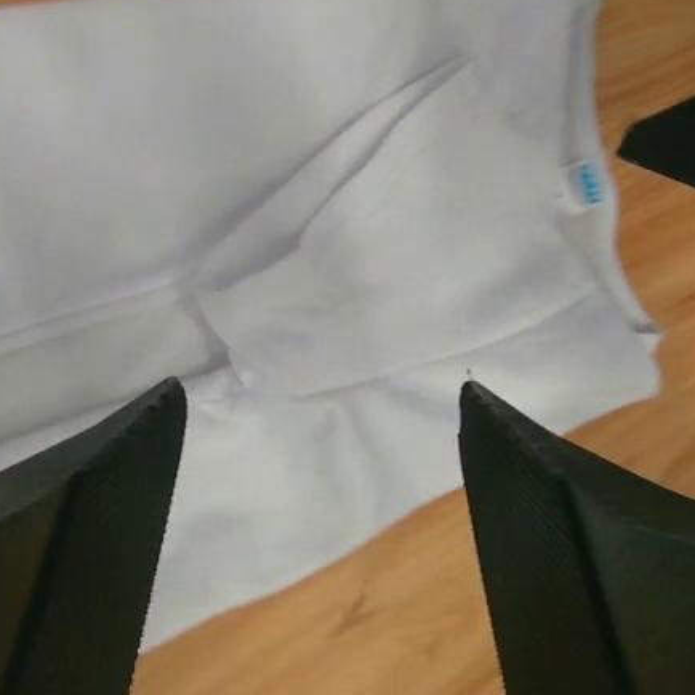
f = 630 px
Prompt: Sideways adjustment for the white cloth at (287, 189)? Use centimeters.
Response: Left by 1.5 cm.

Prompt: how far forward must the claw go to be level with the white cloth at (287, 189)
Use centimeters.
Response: Approx. 12.5 cm.

